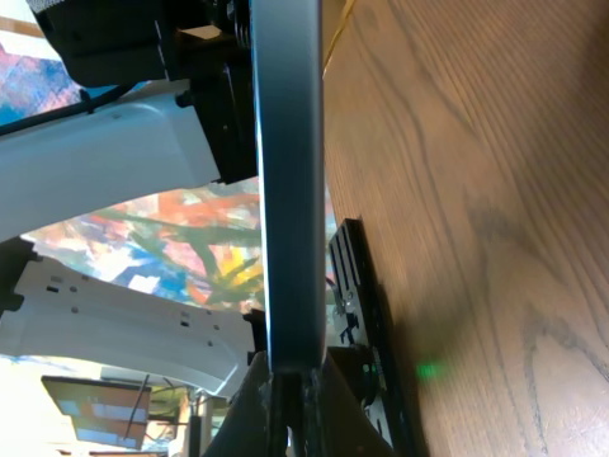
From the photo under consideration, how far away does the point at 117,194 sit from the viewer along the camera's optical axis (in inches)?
9.35

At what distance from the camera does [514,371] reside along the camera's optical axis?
299 mm

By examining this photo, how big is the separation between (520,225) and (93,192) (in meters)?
0.292

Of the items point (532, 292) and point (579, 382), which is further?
point (532, 292)

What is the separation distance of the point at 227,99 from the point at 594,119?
0.750ft

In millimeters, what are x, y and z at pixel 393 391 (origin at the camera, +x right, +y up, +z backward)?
(87, -161, -411)

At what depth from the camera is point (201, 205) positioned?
1.048m

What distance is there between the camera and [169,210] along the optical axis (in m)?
1.045

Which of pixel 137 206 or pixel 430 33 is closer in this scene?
pixel 430 33

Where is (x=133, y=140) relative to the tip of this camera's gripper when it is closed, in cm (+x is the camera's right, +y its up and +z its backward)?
(-8.7, 8.2, -12.3)

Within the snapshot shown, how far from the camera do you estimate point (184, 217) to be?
1.073m

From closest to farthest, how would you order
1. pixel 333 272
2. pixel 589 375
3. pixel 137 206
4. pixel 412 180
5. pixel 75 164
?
pixel 75 164, pixel 589 375, pixel 412 180, pixel 333 272, pixel 137 206

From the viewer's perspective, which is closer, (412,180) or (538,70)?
(538,70)

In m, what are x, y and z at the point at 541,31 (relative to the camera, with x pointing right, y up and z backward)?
(0.176, 0.147, -0.315)

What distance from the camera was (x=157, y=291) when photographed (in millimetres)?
1322

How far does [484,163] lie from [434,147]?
0.075m

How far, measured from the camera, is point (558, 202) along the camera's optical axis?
0.284 m

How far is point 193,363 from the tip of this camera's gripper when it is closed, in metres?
0.270

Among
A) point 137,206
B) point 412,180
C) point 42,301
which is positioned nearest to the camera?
point 42,301

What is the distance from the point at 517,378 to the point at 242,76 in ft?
0.889

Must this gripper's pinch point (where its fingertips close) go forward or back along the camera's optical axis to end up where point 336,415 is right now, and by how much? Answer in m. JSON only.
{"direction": "back", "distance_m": 0.032}

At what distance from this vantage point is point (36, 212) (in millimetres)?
233

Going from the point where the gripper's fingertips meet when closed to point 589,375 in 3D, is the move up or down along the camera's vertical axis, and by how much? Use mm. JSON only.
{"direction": "down", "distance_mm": 52}

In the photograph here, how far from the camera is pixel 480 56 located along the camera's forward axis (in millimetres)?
374

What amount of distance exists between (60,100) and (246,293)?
2.704 ft

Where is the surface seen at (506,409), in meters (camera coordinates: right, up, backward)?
(0.143, -0.129, -0.300)

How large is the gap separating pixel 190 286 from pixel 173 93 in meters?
1.180
